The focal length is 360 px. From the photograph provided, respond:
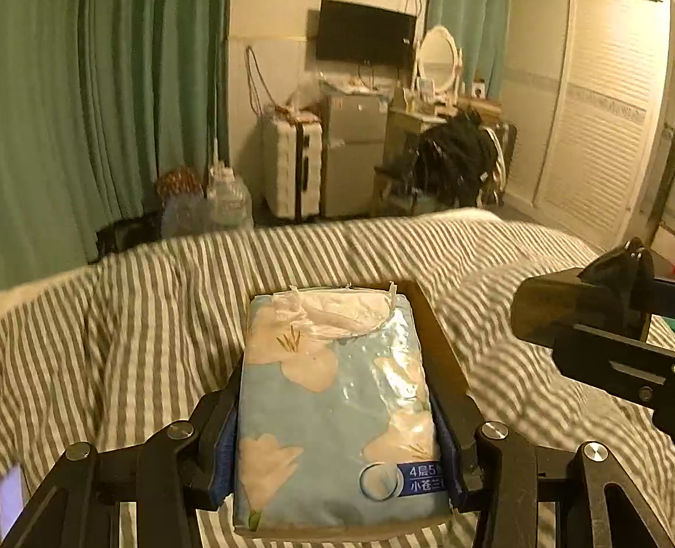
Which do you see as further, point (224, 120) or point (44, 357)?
point (224, 120)

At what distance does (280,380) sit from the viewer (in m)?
0.089

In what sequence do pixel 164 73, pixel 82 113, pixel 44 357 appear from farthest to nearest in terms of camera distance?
pixel 164 73 → pixel 82 113 → pixel 44 357

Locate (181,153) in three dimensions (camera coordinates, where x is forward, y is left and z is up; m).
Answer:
(2.199, 1.066, 0.823)

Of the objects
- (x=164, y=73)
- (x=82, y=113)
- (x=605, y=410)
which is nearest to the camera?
(x=605, y=410)

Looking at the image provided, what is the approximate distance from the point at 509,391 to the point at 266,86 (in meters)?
2.248

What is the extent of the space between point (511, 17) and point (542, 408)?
10.892 ft

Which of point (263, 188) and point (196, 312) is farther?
point (263, 188)

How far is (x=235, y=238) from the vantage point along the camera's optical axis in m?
0.662

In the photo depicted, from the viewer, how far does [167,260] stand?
21.43 inches

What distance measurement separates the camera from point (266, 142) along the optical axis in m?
2.074

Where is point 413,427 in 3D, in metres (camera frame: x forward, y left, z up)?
(0.083, -0.019, -0.039)

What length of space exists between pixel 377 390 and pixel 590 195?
2.788m

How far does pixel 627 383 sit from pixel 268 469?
10.8 cm

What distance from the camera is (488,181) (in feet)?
5.254

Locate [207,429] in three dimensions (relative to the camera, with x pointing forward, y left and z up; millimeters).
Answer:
(77, 31, -37)

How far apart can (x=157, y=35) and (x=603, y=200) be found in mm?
3177

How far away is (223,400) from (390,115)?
2550 millimetres

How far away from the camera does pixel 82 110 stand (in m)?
1.588

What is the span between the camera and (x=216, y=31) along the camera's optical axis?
177.9 cm

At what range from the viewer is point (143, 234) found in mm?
1966

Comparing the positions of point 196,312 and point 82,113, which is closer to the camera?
point 196,312

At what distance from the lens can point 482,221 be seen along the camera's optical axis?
2.791 ft
